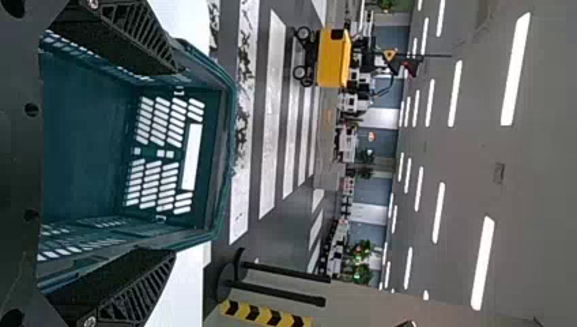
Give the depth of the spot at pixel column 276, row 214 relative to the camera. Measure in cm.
The spot at pixel column 276, row 214 sits about 400.5 cm away.
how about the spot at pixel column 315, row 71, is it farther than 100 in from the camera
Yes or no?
yes
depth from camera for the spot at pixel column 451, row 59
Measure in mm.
The depth is 6335 mm.
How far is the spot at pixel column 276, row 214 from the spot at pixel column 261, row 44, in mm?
About 2180 mm apart.
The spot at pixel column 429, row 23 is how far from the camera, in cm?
892.6 cm or so.
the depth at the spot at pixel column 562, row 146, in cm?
Approximately 249.4 cm.
